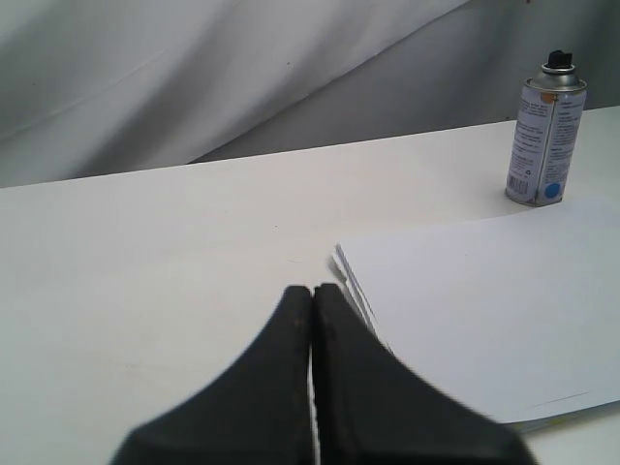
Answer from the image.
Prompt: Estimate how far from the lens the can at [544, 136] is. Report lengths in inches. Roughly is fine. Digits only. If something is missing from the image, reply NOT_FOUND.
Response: 20

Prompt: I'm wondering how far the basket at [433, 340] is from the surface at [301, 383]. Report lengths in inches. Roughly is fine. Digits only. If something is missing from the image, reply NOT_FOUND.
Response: NOT_FOUND

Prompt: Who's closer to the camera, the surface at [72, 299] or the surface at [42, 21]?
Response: surface at [72, 299]

